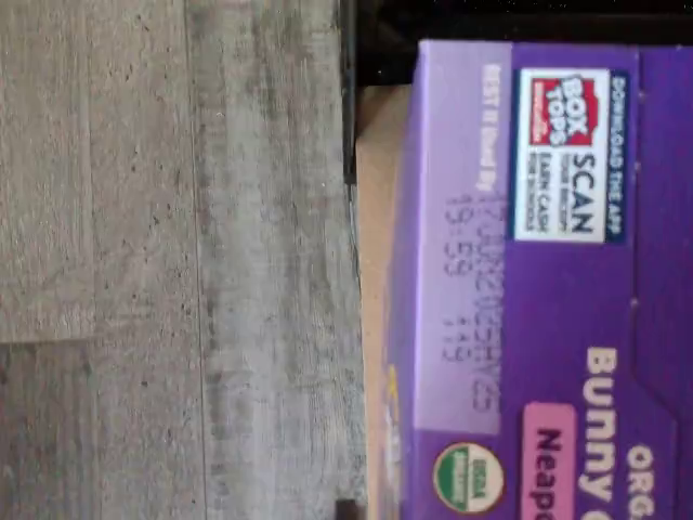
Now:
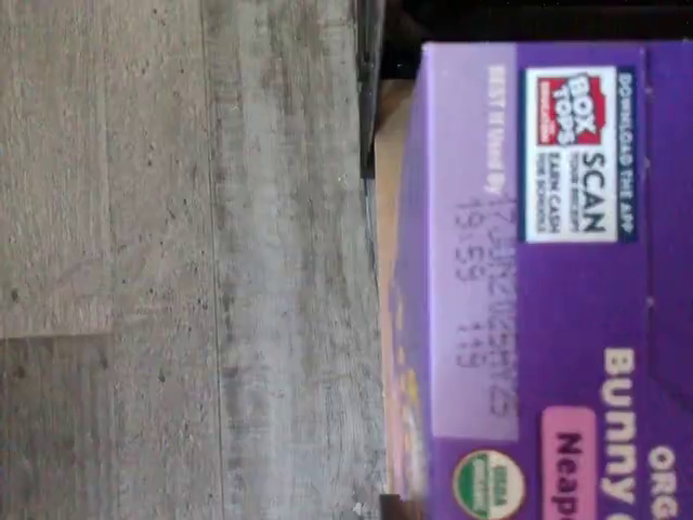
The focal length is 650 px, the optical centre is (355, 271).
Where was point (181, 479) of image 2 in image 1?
[164, 485]
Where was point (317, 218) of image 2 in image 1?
[301, 223]
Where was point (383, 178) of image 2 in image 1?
[364, 185]
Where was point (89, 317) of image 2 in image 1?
[72, 323]
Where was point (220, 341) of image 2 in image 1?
[203, 346]
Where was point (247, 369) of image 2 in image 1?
[230, 375]
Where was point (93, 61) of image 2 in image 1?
[77, 66]
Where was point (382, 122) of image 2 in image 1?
[364, 129]
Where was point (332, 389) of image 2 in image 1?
[316, 394]
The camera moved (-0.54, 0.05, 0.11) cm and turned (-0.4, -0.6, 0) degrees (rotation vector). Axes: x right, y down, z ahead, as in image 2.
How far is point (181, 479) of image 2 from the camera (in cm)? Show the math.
Match in image 1: (164, 485)
Lens distortion: small
Corrected for the turn = (164, 485) rotated by (0.4, 0.6, 0) degrees = (172, 479)
Disparity in x = 172 - 181 = -9 px, too small to triangulate
Depth by eye ≈ 36.0 cm
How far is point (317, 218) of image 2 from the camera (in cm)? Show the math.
Match in image 1: (301, 223)
Lens distortion: small
Corrected for the turn = (301, 223) rotated by (0.4, 0.6, 0) degrees = (308, 218)
Disparity in x = 308 - 317 = -9 px, too small to triangulate
Depth by eye ≈ 36.8 cm
